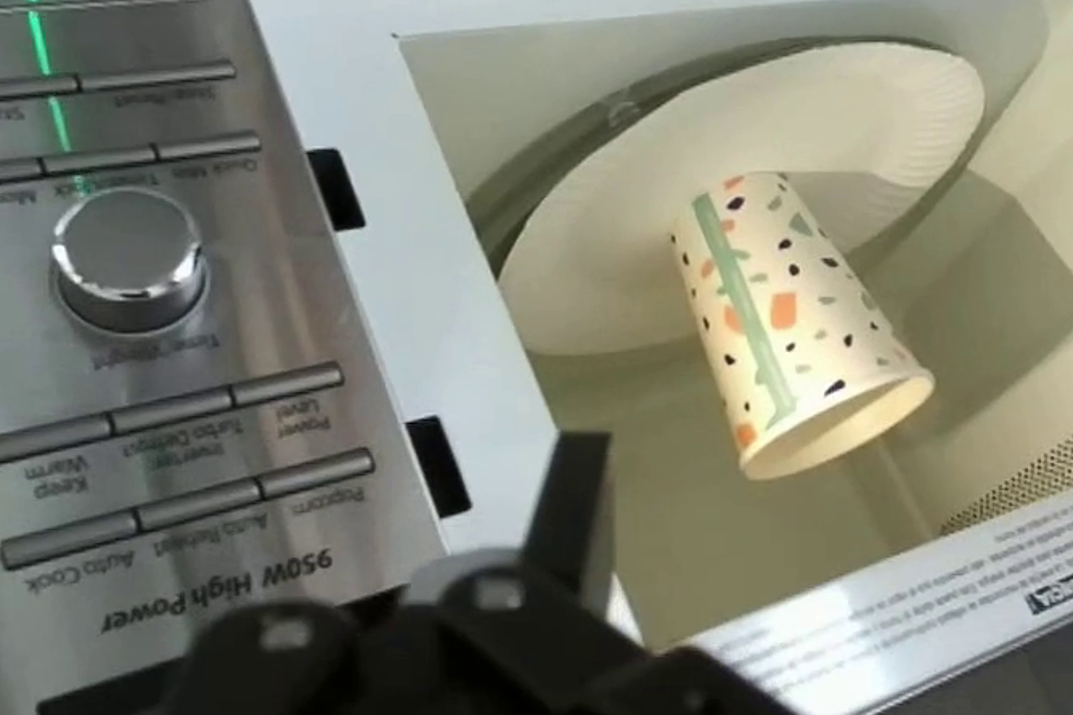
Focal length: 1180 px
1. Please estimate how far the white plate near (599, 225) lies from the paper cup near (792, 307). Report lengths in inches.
3
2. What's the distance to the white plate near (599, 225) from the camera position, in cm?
48
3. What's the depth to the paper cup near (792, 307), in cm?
47
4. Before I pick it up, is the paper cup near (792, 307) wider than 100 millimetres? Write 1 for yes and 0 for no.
0
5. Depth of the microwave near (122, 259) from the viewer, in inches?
9
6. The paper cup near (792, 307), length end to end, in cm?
12
